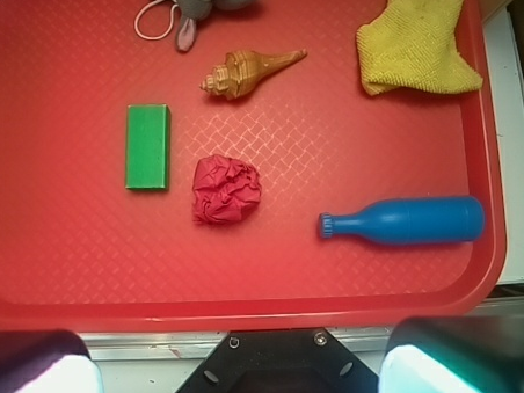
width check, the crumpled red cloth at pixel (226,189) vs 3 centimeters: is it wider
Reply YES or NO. YES
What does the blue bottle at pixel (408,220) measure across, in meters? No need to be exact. 0.03
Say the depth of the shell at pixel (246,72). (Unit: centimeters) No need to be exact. 28
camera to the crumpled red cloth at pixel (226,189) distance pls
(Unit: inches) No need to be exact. 11
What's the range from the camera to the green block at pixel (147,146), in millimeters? 284
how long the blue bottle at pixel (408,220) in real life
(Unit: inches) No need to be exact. 4
